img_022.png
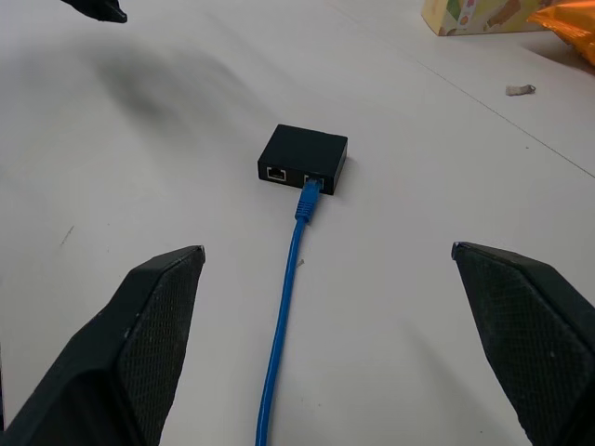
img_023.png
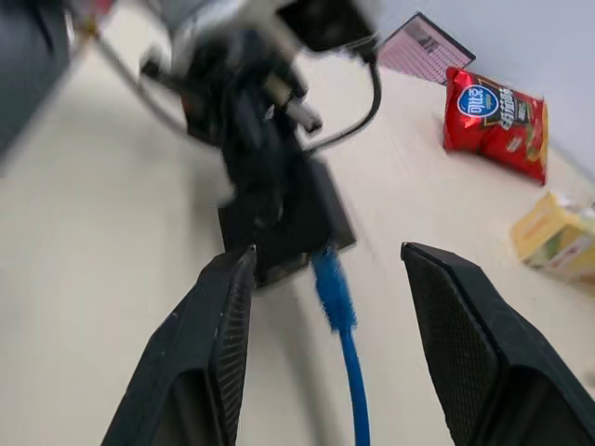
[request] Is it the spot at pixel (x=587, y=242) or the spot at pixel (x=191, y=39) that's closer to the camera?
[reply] the spot at pixel (x=191, y=39)
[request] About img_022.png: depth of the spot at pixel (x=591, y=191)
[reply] 10.5 inches
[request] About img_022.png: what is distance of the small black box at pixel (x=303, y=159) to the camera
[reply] 9.9 inches
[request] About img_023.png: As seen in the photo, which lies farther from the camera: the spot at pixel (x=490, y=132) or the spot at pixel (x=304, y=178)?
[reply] the spot at pixel (x=490, y=132)
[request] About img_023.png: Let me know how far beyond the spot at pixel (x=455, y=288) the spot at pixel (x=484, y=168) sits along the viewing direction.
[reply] 17.3 inches
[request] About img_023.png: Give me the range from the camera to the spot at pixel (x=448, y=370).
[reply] 2.9 inches
